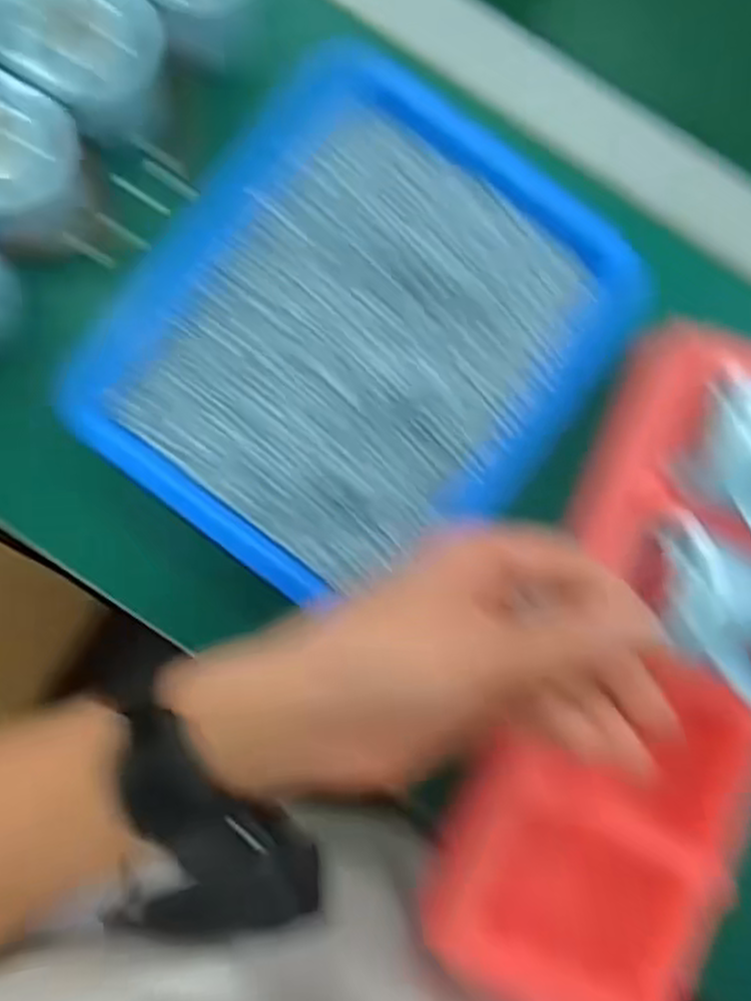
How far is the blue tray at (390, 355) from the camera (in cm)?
36.2
